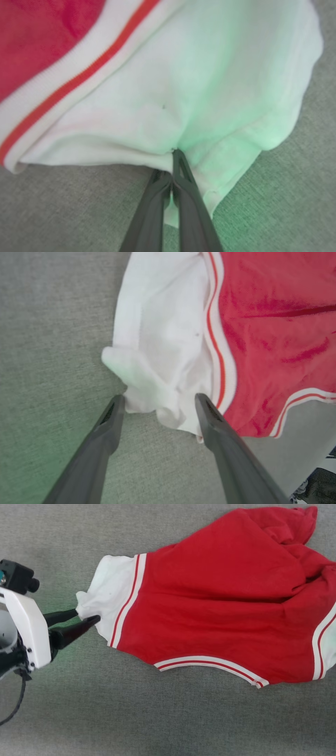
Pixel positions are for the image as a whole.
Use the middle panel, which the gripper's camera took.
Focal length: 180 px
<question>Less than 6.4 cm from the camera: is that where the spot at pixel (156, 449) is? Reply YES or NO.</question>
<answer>NO</answer>
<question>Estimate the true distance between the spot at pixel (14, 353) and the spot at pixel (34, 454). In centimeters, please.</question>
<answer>about 6.9 cm</answer>
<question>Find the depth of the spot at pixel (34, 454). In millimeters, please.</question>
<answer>about 115 mm</answer>
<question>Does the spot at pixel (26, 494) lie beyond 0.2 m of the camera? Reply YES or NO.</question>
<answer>NO</answer>
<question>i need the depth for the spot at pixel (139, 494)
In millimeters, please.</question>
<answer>about 144 mm</answer>
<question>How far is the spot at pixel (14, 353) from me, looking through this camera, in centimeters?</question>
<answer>about 11.3 cm</answer>
